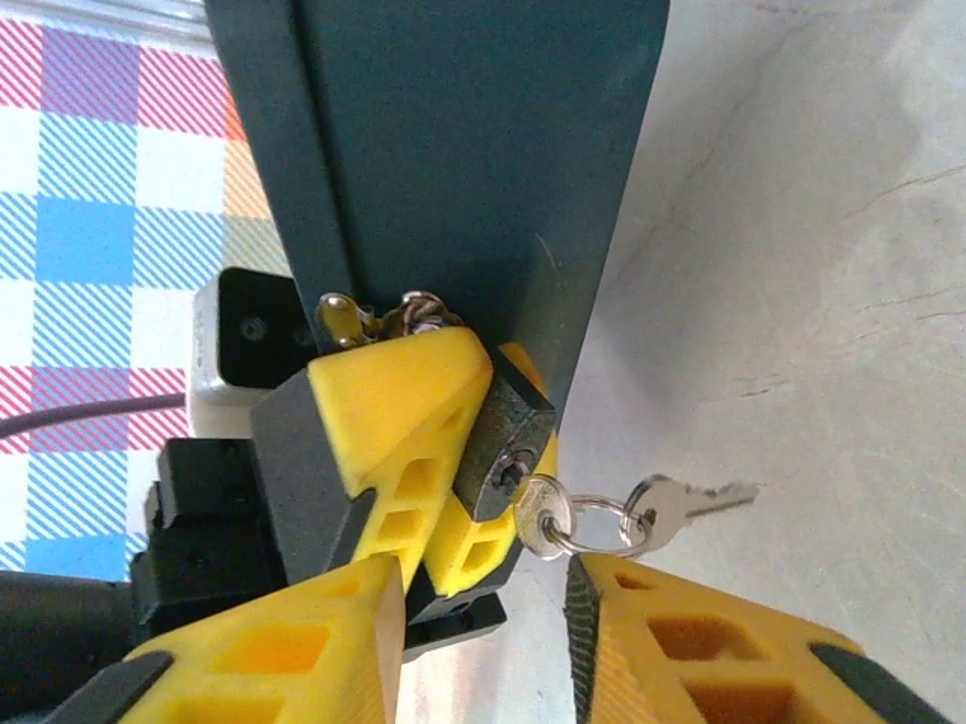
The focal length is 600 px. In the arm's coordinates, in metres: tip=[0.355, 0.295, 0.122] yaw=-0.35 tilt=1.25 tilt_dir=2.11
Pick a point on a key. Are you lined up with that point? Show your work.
Key: at (541, 501)
Going straight down, the gripper lands at: (924, 546)
Gap right in the picture ≈ -0.036 m
Gap up in the picture ≈ 0.011 m
Picture right, in the arm's axes = (cos(yaw), sin(yaw)) = (cos(-0.35), sin(-0.35)) = (0.939, -0.343)
Picture up, in the arm's axes = (-sin(yaw), cos(yaw)) = (0.343, 0.939)
Move = gap right · picture right + gap up · picture up = -0.036 · (0.939, -0.343) + 0.011 · (0.343, 0.939) = (-0.030, 0.023) m
Target = tip + move = (0.355, 0.295) + (-0.030, 0.023) = (0.325, 0.318) m
Distance to move = √((-0.030)² + 0.023²) = 0.038 m
Lined up (within 0.02 m)? 0.038 ≥ 0.02, so no
